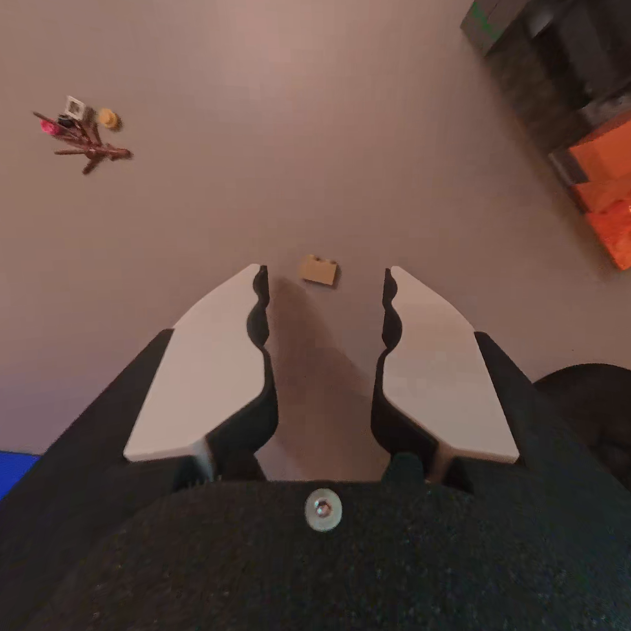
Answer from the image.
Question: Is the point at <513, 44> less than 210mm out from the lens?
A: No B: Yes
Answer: B

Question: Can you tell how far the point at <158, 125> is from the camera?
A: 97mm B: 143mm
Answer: B

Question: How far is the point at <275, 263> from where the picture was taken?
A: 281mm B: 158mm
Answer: B

